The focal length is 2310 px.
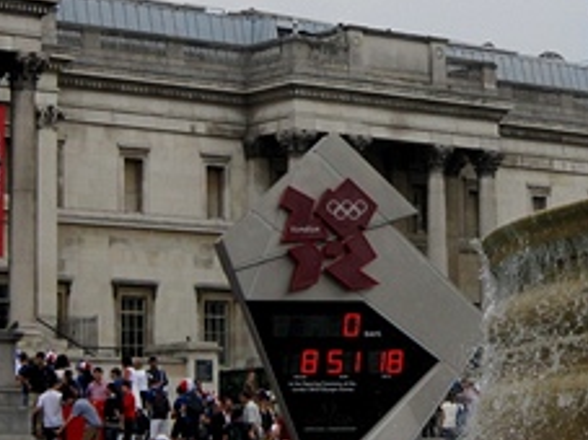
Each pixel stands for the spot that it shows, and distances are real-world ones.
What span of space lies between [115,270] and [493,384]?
52.6m

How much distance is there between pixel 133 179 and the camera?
205 ft

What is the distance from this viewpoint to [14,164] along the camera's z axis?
51682 mm

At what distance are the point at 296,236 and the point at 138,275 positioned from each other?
37388mm

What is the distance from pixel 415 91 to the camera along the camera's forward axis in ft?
213

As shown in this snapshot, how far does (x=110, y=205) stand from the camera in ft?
202

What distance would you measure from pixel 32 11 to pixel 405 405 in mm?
28566

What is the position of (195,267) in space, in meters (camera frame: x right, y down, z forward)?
(-2.67, 1.30, 63.08)

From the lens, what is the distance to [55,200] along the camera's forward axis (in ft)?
193

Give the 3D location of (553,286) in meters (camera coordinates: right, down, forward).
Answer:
(0.96, 0.24, 8.52)

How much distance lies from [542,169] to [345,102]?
10.6 meters

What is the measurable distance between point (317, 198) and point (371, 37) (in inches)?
1591

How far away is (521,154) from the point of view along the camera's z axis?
70945 mm

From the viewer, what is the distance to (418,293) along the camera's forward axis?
24307 millimetres

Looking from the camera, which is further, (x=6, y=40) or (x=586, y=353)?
(x=6, y=40)

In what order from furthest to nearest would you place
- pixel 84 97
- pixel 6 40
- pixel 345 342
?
pixel 84 97, pixel 6 40, pixel 345 342

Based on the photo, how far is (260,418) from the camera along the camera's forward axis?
3484 cm

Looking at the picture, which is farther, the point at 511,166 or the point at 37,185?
the point at 511,166

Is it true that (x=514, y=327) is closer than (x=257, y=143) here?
Yes

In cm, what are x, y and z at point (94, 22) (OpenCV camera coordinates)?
(-572, -569, 6665)

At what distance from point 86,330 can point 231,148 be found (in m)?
7.77

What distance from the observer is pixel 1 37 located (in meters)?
50.2

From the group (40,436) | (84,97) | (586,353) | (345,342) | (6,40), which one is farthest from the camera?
(84,97)
